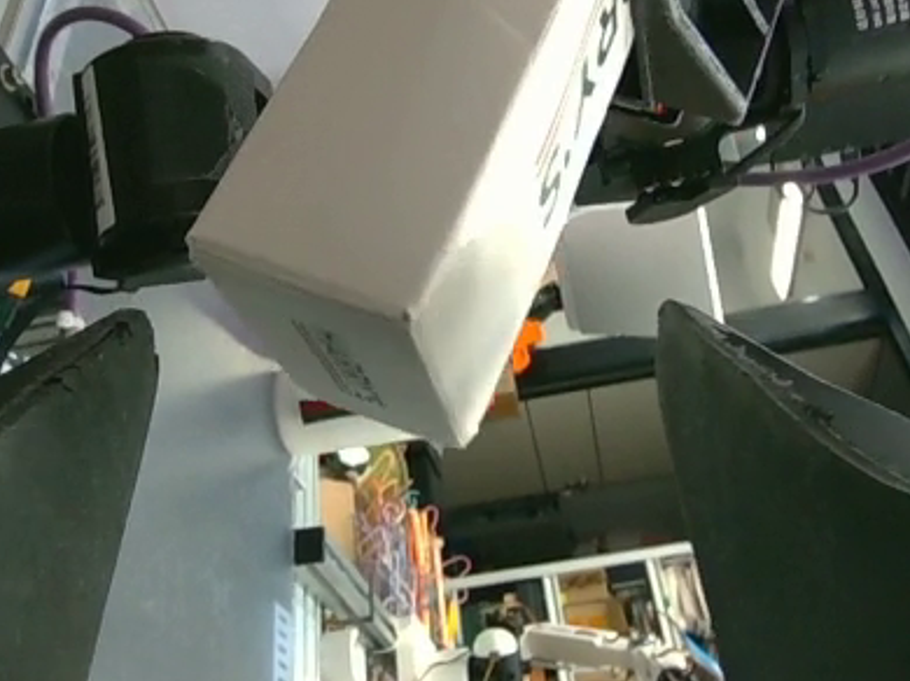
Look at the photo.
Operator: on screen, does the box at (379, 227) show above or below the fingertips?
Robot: Above
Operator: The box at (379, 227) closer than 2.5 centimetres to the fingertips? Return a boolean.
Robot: False
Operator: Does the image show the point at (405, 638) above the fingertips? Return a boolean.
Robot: False
